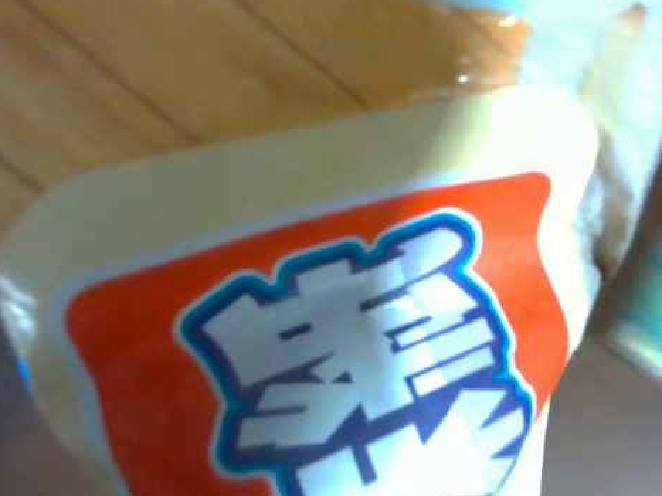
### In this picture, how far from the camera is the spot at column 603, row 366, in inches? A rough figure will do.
About 11 inches

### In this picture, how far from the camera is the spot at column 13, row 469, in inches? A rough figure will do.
About 13 inches

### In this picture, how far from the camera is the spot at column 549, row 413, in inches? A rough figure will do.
About 11 inches

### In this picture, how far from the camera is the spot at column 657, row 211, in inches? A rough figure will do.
About 12 inches

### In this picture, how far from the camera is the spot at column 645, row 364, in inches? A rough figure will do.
About 11 inches

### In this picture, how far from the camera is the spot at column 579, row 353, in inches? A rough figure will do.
About 11 inches

